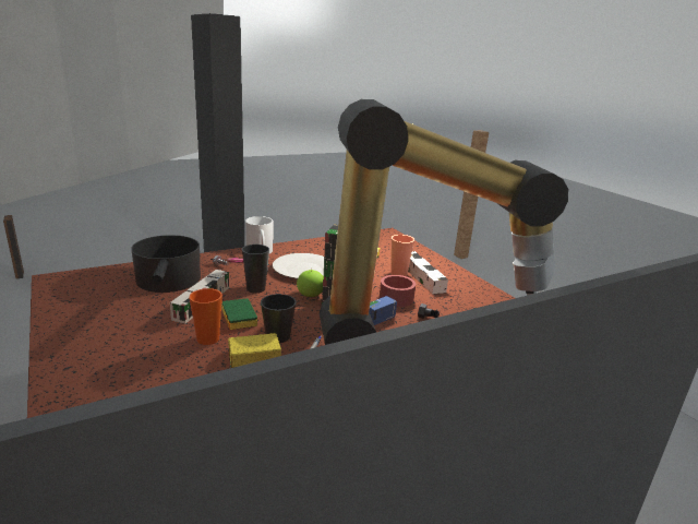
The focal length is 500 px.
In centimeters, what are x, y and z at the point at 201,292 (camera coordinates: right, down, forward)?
(-31.9, 6.5, 108.2)

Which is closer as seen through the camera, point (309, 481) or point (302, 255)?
point (309, 481)

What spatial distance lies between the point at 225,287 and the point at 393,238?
0.492m

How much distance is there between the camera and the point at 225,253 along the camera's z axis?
5.057 ft

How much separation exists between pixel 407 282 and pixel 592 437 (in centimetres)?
59.4

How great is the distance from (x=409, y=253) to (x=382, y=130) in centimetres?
70.8

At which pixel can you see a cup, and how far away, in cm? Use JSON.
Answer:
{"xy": [401, 253], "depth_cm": 142.4}

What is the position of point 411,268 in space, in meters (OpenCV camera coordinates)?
(0.185, 0.018, 1.481)

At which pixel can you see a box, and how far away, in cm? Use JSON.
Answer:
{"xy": [382, 309], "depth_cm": 119.7}

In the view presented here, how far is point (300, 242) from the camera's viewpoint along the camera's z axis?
5.466ft

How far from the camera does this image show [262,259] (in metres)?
1.274

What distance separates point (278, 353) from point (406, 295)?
1.340 ft

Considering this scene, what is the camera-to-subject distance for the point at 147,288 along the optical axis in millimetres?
1284

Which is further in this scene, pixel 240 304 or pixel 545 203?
pixel 240 304

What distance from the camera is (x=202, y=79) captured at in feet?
7.777

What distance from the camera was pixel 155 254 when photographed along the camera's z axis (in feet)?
4.579

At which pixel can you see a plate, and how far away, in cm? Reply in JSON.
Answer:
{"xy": [298, 263], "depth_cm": 149.8}

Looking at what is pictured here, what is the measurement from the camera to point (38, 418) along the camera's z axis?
1.313 feet

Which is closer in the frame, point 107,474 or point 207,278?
point 107,474

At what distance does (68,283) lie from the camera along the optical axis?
51.13 inches
